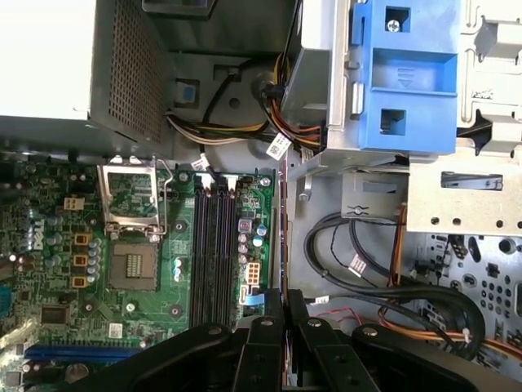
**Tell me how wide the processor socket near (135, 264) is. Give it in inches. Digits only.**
1.6

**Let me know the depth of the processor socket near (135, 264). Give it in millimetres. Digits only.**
282

